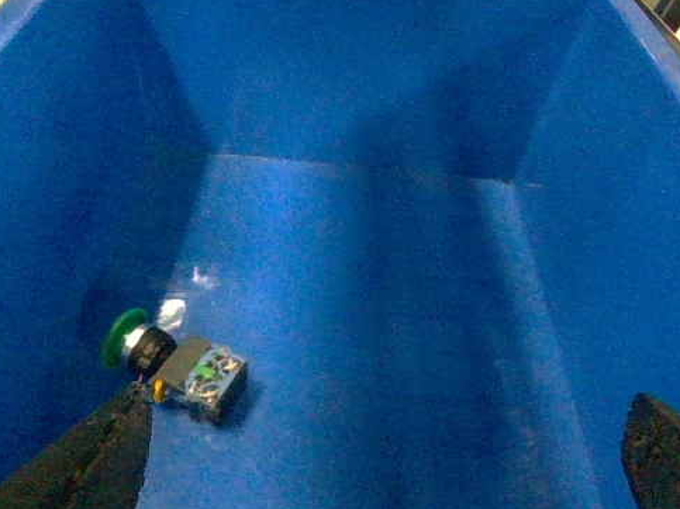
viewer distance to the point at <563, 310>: 37 centimetres
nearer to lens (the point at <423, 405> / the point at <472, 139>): the point at <423, 405>
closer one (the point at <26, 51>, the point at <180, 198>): the point at <26, 51>
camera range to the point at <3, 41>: 25 centimetres
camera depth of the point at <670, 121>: 29 centimetres
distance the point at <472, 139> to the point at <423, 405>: 23 centimetres
